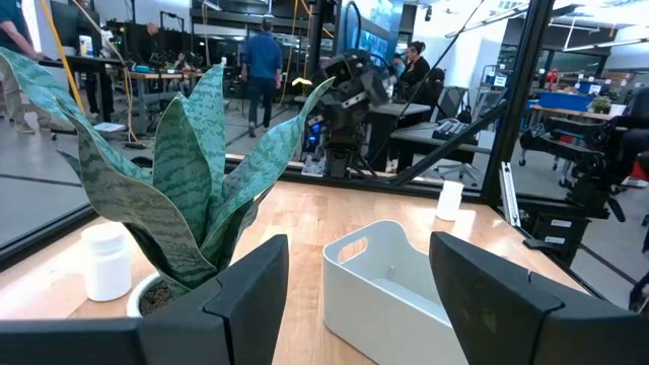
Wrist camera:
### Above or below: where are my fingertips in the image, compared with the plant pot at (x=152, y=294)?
above

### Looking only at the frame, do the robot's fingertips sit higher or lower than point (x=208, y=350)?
higher

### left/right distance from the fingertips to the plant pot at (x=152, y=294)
left by 146 mm

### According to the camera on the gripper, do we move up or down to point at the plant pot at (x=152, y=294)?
down

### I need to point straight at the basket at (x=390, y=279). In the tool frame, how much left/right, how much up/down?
right by 71 mm, then down by 203 mm

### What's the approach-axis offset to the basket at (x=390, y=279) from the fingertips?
around 261 mm

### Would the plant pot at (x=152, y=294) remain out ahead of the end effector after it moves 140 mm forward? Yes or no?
no

